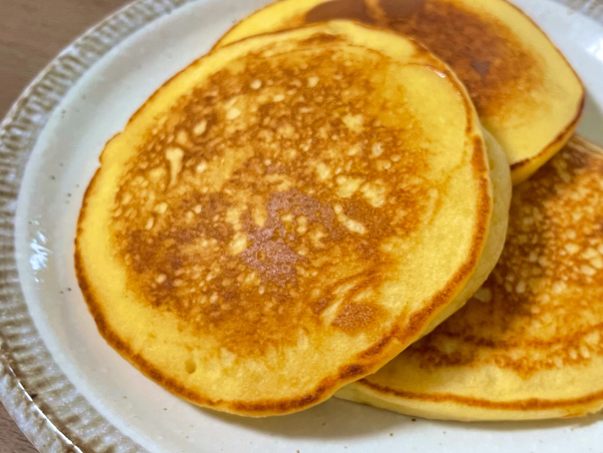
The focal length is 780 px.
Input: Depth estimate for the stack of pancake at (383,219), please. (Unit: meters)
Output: 0.202m
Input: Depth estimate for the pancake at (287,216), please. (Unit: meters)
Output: 0.206m
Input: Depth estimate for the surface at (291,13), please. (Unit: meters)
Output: 0.261m
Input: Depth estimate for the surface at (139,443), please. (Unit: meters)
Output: 0.193m
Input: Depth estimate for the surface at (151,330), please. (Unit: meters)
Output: 0.205m
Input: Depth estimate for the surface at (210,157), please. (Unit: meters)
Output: 0.221m
